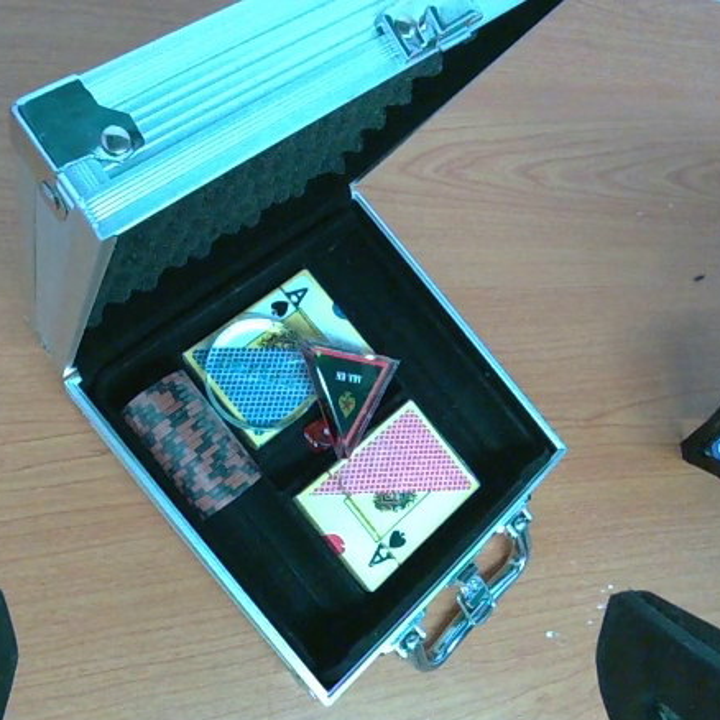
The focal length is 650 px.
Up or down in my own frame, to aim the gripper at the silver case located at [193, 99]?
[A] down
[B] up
[B]
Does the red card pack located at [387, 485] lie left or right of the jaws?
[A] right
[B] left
[A]
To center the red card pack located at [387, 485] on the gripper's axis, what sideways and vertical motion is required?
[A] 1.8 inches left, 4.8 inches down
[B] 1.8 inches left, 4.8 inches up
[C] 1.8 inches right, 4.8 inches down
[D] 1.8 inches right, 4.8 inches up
[C]
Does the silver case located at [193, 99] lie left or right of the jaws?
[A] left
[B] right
[A]
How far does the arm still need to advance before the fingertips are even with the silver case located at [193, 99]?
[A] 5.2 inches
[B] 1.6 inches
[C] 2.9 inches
[C]
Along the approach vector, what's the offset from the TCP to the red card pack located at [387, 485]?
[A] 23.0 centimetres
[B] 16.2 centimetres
[A]
